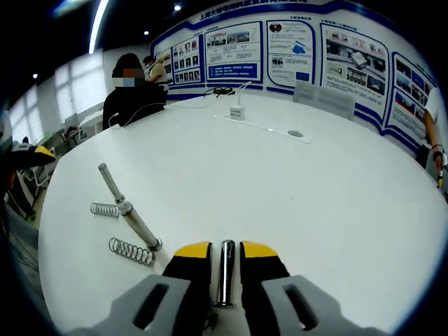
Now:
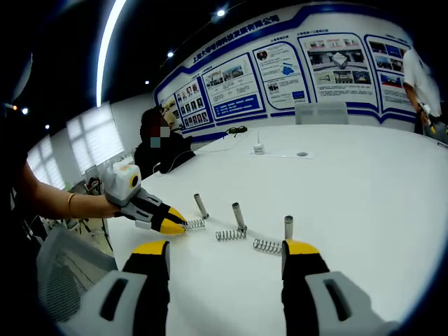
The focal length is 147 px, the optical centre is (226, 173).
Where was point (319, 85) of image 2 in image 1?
[328, 74]
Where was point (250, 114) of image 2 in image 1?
[244, 82]
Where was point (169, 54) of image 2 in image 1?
[176, 8]
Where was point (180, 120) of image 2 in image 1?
[171, 75]
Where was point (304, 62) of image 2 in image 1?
[320, 48]
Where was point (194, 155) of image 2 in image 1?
[162, 109]
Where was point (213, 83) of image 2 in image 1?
[214, 43]
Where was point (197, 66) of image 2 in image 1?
[203, 24]
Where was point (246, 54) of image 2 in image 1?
[258, 22]
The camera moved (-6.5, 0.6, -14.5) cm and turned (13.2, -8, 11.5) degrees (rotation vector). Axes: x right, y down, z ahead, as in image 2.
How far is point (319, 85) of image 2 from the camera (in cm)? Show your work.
Same point in image 1: (328, 74)
Lens distortion: too large to triangulate
Estimated depth ≈ 143.0 cm
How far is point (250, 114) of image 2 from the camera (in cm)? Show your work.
Same point in image 1: (244, 82)
Lens distortion: too large to triangulate
Estimated depth ≈ 242.4 cm
